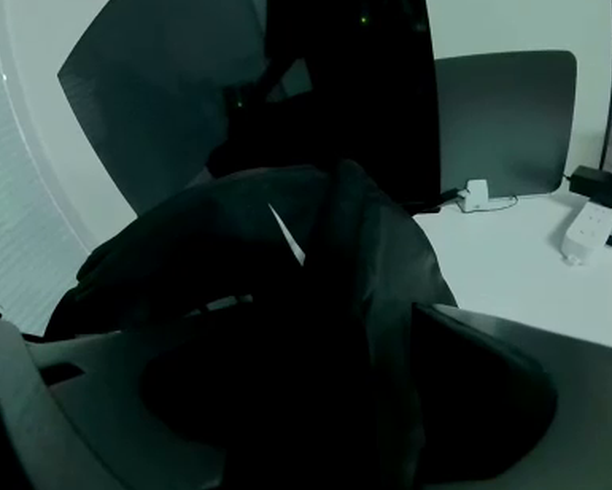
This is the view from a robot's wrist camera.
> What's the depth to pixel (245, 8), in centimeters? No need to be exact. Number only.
15
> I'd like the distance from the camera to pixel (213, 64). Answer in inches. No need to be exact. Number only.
8
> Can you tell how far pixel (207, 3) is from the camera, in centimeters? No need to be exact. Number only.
15
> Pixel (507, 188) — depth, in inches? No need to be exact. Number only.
13
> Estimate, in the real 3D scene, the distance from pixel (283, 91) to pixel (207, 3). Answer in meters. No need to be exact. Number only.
0.12
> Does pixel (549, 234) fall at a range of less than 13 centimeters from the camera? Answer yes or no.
no
